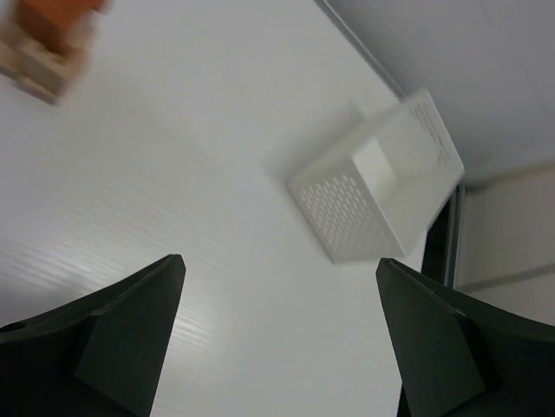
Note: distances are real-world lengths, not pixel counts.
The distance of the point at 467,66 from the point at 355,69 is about 206 millimeters.
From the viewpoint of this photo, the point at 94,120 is 276 millimeters away.
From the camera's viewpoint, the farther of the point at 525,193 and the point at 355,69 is the point at 525,193.
